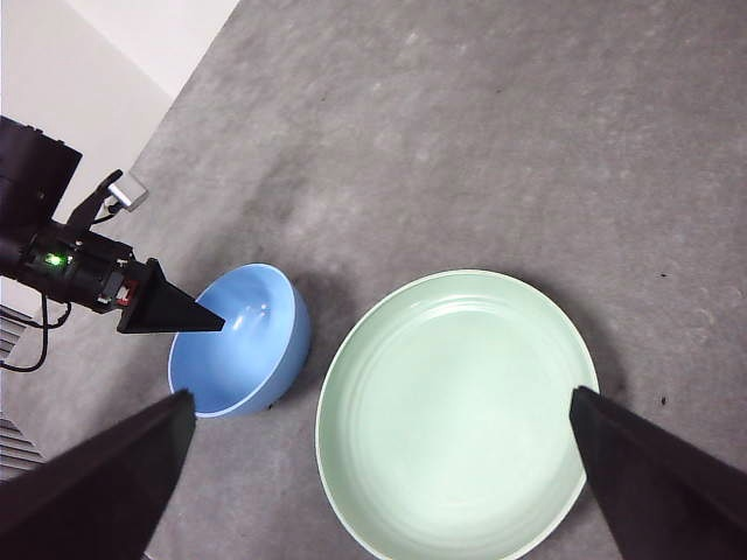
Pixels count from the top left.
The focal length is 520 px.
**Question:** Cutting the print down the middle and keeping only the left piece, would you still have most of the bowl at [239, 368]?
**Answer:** Yes

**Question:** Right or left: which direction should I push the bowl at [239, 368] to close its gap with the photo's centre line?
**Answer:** Right

